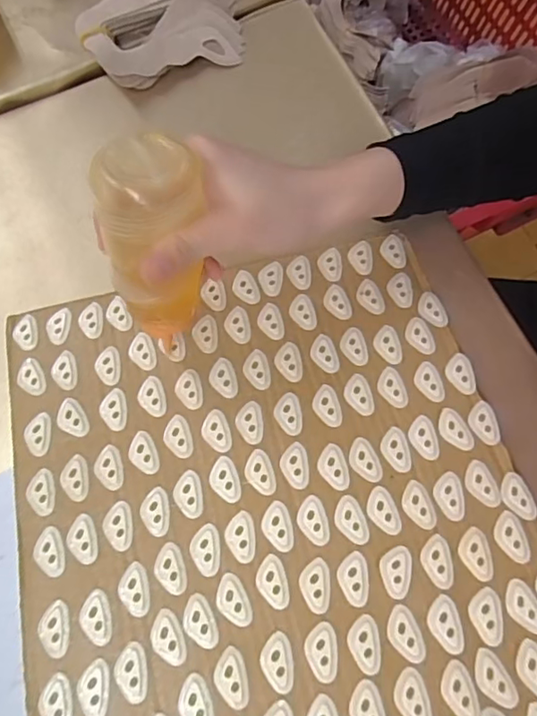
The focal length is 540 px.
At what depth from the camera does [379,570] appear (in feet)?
1.05

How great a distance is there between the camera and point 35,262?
0.37m

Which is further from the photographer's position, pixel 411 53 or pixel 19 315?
pixel 411 53

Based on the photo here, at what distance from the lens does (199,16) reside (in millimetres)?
393

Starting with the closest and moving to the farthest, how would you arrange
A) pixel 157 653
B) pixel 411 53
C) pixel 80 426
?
pixel 157 653, pixel 80 426, pixel 411 53

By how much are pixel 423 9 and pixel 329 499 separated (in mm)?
857

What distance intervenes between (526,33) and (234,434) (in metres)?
0.72

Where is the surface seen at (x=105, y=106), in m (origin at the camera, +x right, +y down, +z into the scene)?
(-0.128, -0.196, 0.394)

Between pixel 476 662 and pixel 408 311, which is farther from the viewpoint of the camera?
pixel 408 311

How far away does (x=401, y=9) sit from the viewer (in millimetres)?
798

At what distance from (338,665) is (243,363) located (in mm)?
170

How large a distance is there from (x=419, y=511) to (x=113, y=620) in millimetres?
180

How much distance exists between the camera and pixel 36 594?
1.010 feet

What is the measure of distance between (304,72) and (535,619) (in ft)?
1.30

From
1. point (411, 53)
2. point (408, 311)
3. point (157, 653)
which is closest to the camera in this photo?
point (157, 653)

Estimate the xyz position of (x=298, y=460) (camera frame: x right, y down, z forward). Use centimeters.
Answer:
(1.7, 6.0, 33.8)

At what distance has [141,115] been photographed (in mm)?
397

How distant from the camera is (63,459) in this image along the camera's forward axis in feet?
1.08

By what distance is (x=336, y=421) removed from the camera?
347 mm

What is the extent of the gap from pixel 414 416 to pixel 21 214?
0.31 m

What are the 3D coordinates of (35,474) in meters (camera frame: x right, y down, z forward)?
(-0.141, 0.069, 0.326)

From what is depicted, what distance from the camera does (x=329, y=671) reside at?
0.30m

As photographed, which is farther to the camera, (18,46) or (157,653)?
(18,46)
